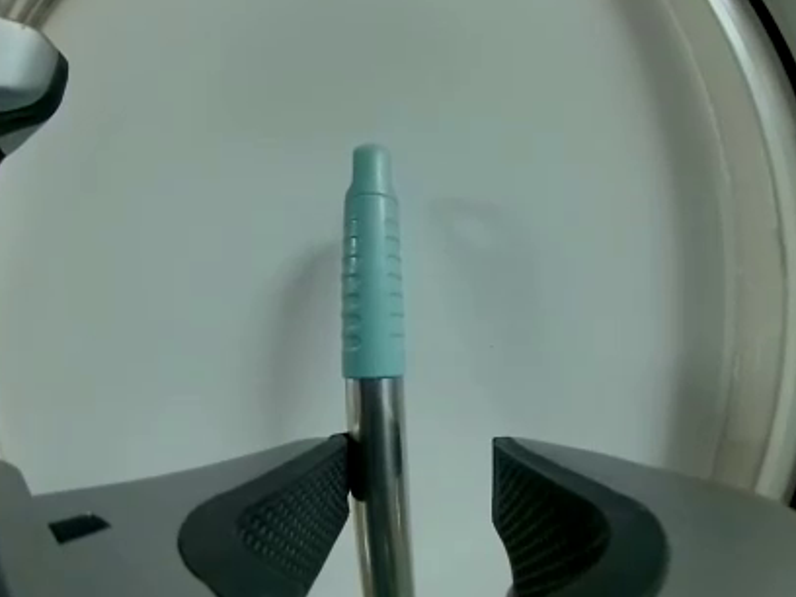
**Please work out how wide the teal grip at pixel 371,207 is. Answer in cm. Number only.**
2.1

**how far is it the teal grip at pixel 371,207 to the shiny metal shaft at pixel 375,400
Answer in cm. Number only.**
6.8

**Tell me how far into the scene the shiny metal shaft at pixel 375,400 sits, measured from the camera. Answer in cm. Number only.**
9.5

